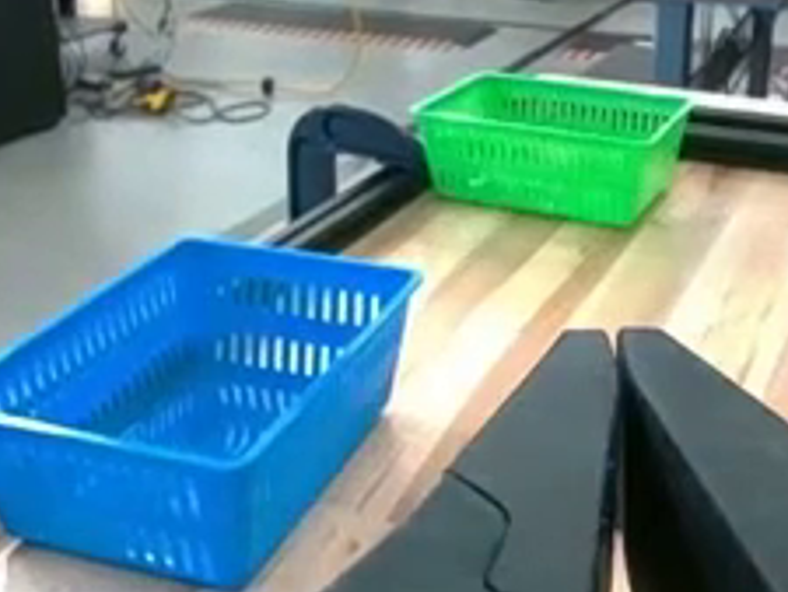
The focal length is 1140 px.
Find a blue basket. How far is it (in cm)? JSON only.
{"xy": [218, 387], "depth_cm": 47.2}
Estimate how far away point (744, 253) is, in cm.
62.5
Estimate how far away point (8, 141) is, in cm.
349.3
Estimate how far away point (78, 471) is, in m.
0.342
